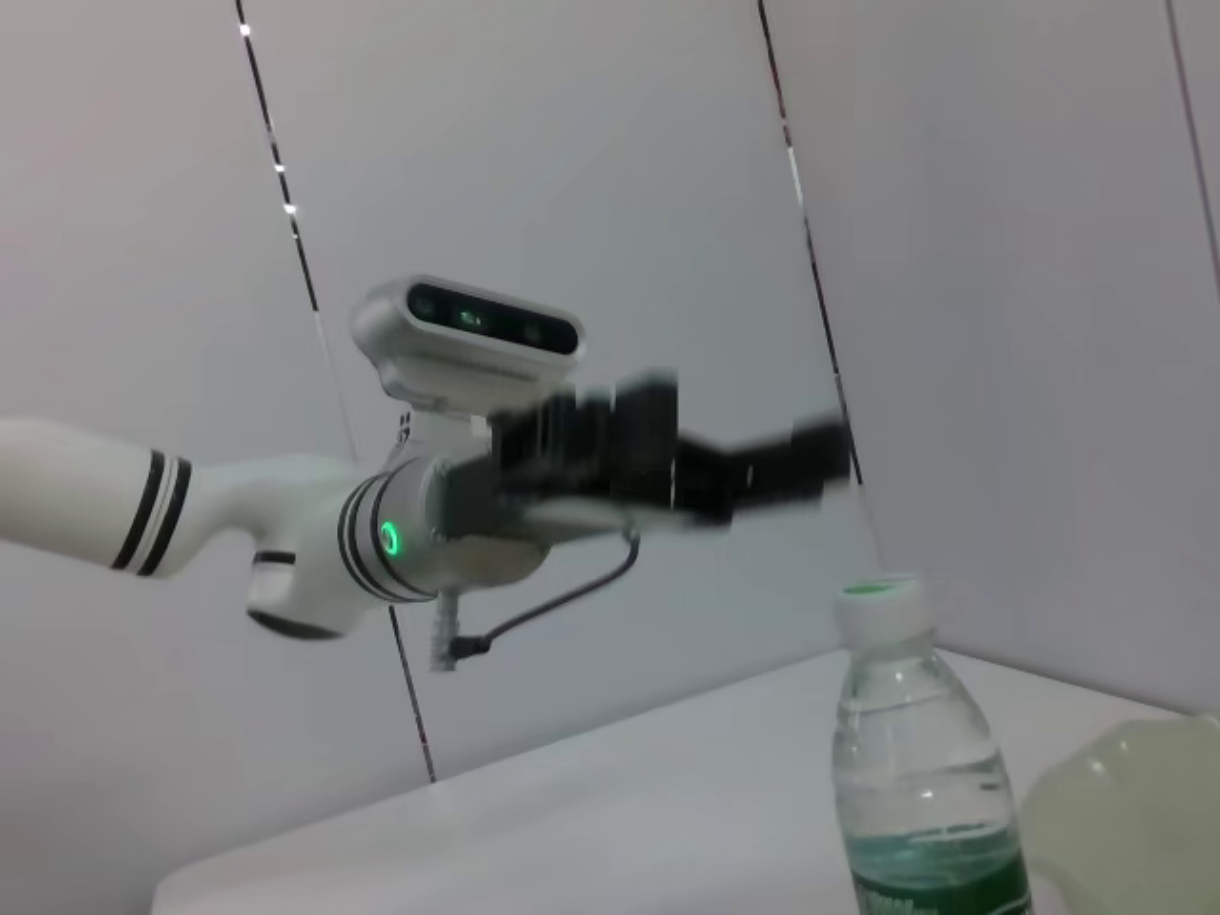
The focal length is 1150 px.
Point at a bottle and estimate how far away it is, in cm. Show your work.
Location: (921, 780)
Opposite edges: (833, 768), (991, 740)
Span in pixels = sqrt((991 - 833)**2 + (768 - 740)**2) = 160 px
Actual span ~ 5.4 cm
Distance from the camera = focal length * actual span / span in pixels = 1150 * 5.4 / 160 = 38.8 cm
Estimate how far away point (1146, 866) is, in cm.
49.0
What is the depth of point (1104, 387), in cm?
67.7
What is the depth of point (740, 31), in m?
0.93
